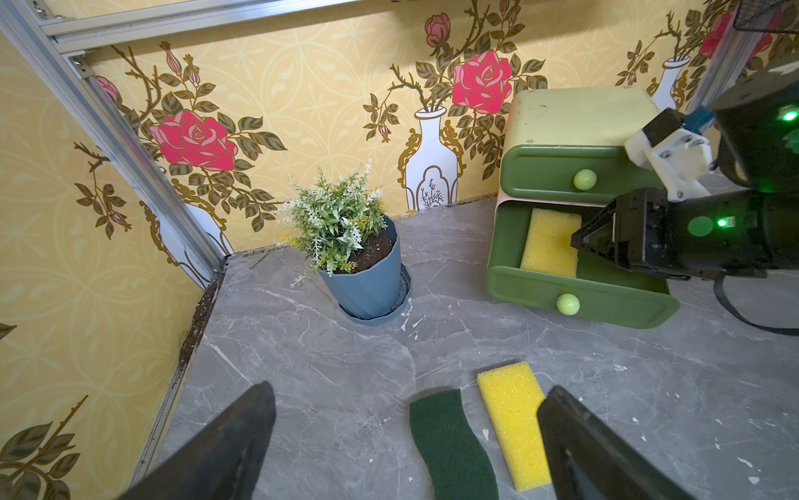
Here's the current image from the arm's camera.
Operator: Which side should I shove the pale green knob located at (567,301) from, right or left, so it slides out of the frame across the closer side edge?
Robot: Left
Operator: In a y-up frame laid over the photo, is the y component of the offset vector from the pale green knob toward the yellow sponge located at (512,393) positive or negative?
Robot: Negative
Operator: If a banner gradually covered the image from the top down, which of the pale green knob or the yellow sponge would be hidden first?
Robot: The pale green knob
